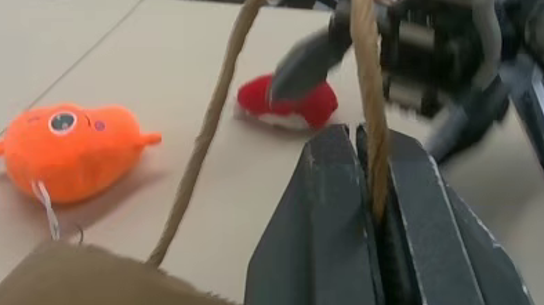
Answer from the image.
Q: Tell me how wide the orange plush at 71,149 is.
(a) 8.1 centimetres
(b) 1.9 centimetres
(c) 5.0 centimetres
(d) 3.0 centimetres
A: (a) 8.1 centimetres
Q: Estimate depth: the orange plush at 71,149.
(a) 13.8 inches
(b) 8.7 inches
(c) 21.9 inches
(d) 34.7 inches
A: (a) 13.8 inches
